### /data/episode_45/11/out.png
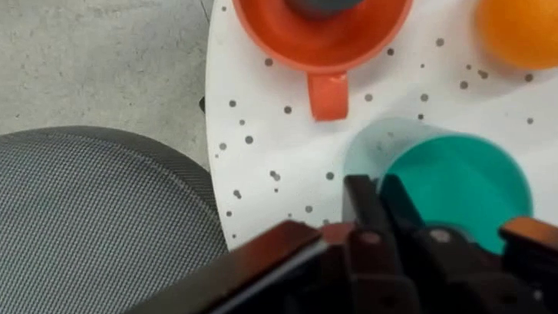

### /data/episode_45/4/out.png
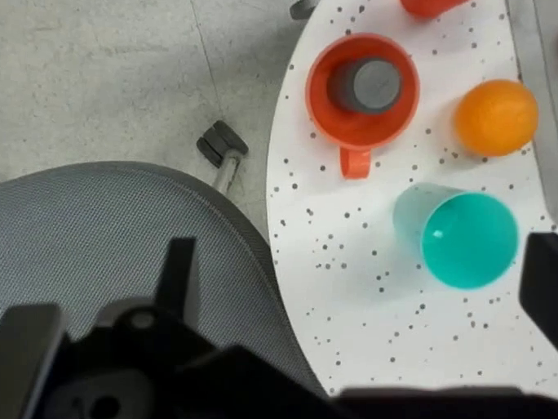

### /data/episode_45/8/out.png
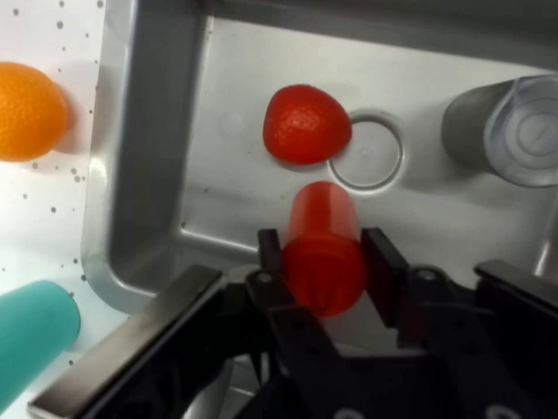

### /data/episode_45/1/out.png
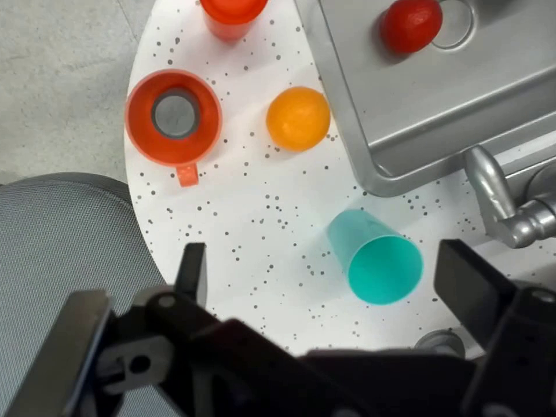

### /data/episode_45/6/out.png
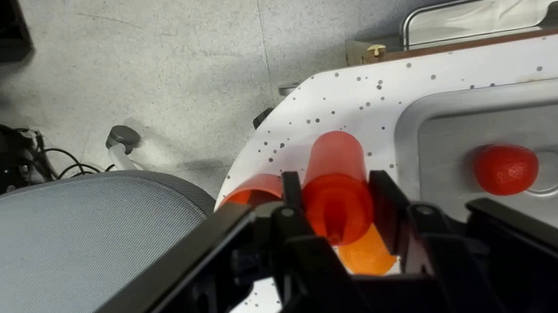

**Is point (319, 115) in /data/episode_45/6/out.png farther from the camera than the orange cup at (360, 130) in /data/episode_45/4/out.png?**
Nope.

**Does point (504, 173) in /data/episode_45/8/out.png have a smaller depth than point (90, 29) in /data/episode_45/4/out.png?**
Yep.

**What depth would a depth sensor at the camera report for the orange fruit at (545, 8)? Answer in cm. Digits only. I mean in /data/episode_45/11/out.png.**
18.0

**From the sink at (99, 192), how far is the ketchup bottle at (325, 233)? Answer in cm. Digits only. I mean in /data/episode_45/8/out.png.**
11.3

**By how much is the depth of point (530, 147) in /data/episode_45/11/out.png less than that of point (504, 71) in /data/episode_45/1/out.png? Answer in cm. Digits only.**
15.1

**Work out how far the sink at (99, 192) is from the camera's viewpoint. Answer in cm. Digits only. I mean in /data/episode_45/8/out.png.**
19.9

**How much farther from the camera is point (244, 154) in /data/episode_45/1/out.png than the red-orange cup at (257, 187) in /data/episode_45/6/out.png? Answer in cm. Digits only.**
6.6

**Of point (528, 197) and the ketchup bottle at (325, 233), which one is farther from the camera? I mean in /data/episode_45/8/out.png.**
point (528, 197)

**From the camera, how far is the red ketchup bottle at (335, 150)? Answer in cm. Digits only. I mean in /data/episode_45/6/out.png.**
18.2

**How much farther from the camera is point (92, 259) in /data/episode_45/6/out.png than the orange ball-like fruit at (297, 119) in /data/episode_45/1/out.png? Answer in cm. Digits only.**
17.9

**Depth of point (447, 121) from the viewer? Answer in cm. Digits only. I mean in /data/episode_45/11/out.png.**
22.5

